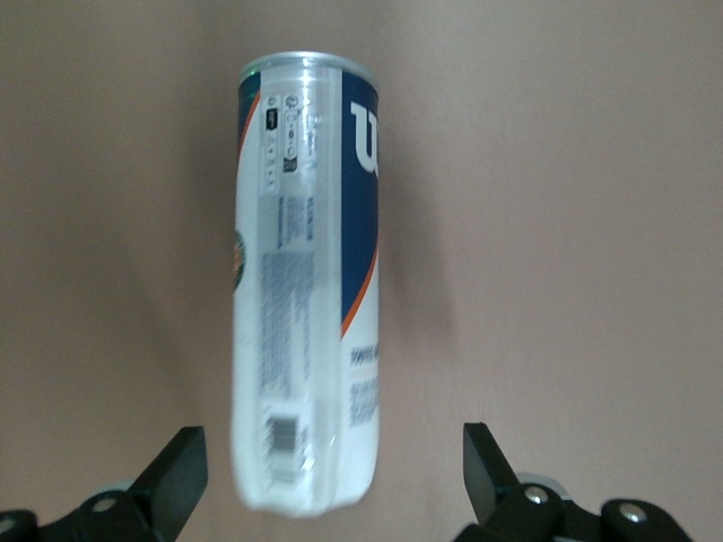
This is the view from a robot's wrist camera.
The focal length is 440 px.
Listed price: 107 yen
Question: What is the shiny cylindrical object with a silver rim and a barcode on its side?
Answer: It is a drink can.

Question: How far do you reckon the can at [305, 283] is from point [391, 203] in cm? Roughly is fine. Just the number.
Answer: 12

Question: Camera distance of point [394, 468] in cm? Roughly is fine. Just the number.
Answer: 26

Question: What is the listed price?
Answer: The listed price is 107 yen.

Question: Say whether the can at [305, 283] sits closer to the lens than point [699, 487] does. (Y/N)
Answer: Y.

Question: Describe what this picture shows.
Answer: A slim white and navy drink can with orange stripes is seen against a plain beige surface, with two black gripper fingers at the bottom of the view.

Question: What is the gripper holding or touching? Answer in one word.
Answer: Nothing

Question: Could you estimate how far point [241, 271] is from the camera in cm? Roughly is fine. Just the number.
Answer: 18

